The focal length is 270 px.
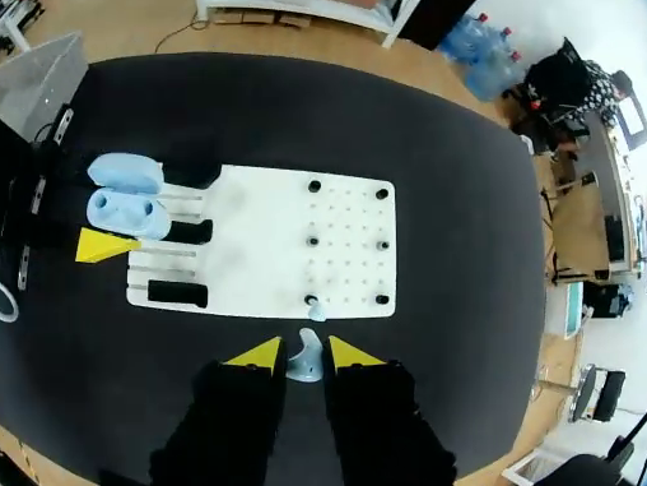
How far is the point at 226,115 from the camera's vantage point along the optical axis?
0.286m

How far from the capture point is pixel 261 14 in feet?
3.632

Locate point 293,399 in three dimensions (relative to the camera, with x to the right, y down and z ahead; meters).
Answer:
(-0.032, 0.174, 0.262)

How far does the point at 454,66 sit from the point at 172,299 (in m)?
2.129

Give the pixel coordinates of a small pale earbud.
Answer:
(302, 361)

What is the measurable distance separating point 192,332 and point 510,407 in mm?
537

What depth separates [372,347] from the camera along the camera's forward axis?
29.1 cm

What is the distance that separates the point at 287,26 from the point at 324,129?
4.777 feet

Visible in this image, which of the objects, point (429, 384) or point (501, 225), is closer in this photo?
point (429, 384)

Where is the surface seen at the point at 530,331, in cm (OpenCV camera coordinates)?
(38.1, 16.0, 36.7)

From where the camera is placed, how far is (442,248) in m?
0.331

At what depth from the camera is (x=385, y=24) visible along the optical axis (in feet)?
3.853

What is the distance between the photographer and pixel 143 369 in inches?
8.81

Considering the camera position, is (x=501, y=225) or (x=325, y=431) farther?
(x=501, y=225)

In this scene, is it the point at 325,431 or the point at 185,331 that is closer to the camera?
the point at 185,331

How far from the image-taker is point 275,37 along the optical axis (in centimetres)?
117.0

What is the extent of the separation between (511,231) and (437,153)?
0.189 m

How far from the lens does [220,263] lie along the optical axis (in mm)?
257
